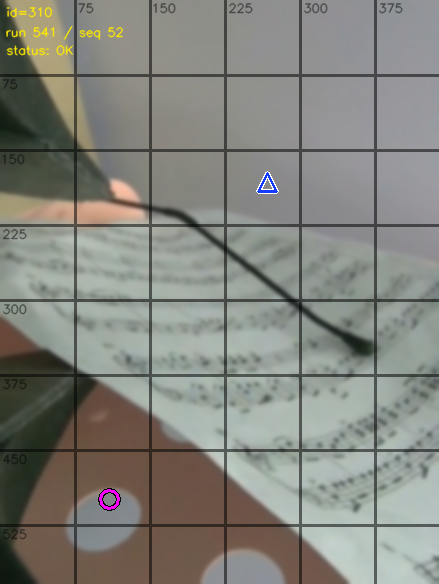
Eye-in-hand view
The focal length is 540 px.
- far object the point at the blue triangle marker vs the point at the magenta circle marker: point at the blue triangle marker
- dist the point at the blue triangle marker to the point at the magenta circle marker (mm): 647
